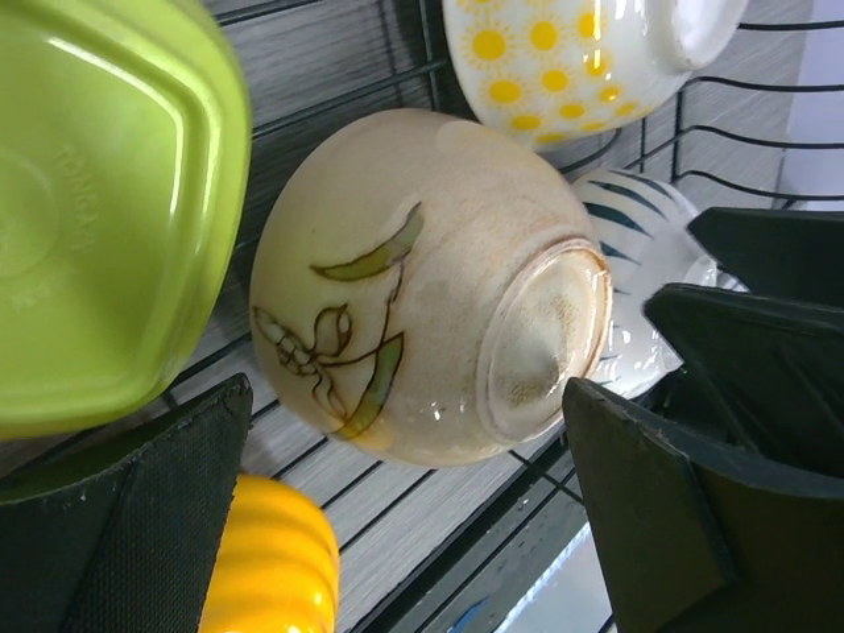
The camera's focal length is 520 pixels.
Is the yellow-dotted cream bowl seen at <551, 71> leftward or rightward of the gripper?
Right

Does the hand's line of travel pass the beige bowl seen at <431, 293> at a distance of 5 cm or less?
Yes

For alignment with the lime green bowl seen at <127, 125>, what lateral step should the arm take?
Left by 40 mm

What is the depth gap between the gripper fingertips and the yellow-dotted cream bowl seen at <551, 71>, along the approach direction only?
Approx. 76 mm

